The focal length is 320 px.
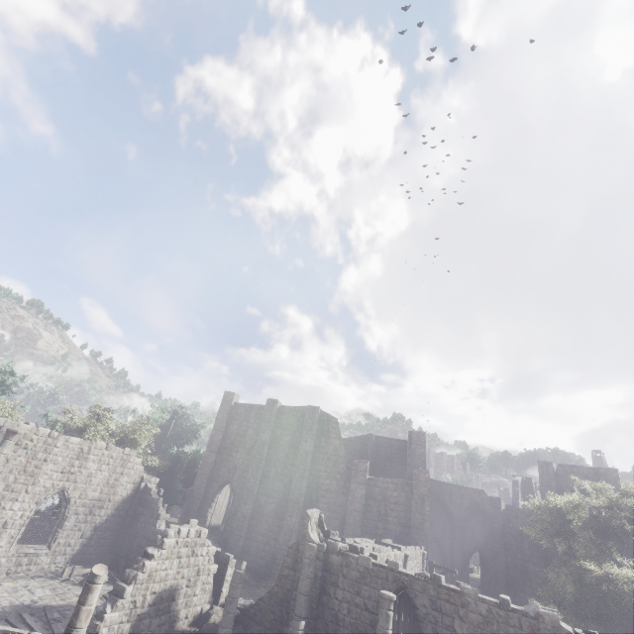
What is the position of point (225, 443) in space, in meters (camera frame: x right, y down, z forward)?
(-8.98, 12.38, 31.08)

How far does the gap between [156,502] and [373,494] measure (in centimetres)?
1655

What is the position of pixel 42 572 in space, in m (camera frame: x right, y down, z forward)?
(-15.54, 14.42, 17.92)

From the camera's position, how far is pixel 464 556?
101 feet

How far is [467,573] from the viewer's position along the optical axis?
30.1 m

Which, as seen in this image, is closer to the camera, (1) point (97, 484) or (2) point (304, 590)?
(2) point (304, 590)

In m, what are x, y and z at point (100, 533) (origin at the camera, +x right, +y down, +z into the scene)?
(-14.21, 14.21, 20.81)

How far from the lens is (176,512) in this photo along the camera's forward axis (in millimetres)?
41531

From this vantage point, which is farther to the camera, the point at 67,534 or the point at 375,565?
the point at 67,534

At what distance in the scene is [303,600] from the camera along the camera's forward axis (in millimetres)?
14500

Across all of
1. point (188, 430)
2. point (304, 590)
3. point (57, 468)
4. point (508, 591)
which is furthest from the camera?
point (188, 430)

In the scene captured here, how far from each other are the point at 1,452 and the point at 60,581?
25.5 feet

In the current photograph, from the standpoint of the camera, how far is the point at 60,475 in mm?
19250

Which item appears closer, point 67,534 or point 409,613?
point 409,613

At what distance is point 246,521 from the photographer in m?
26.8

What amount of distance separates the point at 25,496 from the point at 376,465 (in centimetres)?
3008

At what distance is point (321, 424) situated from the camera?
30078 mm

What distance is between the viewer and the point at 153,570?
45.6ft

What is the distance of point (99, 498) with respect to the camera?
20938 millimetres

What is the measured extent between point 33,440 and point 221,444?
612 inches

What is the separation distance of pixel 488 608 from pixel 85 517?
22.8m

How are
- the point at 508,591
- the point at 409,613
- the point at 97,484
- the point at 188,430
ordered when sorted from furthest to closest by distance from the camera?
the point at 188,430 → the point at 508,591 → the point at 97,484 → the point at 409,613

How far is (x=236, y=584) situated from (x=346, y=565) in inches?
200
